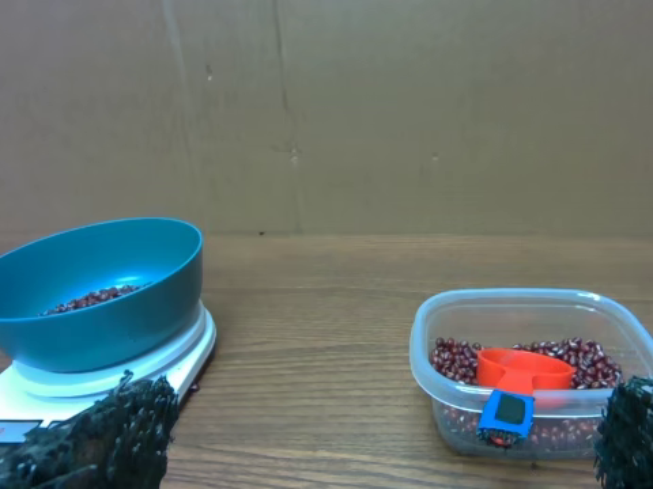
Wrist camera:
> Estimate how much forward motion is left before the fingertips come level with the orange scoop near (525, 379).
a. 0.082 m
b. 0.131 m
b. 0.131 m
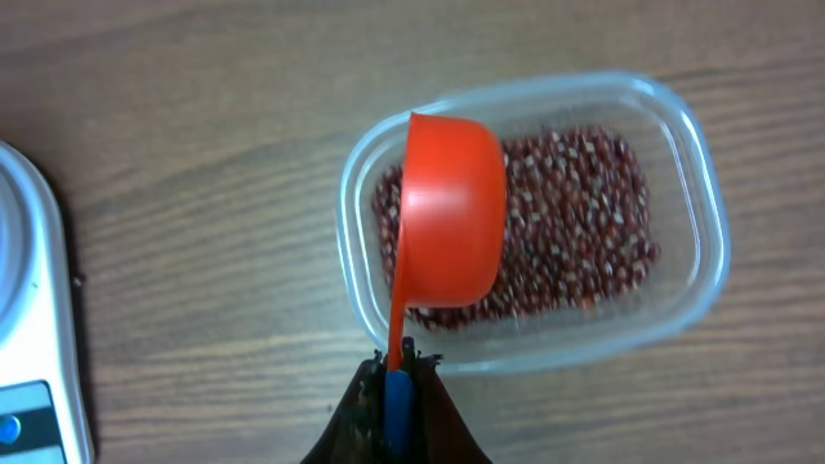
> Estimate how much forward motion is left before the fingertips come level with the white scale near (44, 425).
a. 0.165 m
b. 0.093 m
b. 0.093 m
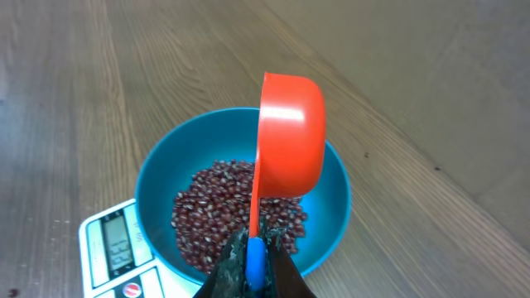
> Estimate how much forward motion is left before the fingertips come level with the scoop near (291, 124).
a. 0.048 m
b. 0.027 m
b. 0.027 m
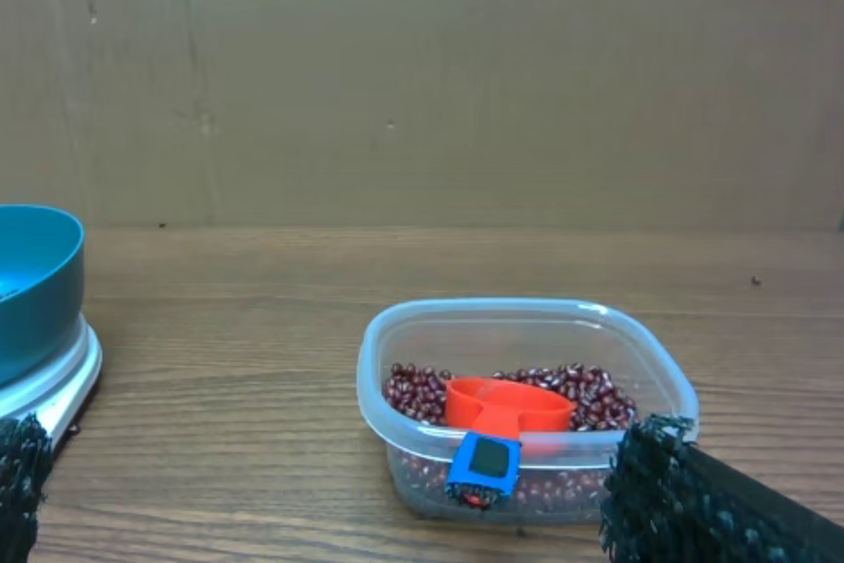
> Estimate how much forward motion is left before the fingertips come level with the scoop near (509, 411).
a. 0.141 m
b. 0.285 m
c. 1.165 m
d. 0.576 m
a. 0.141 m
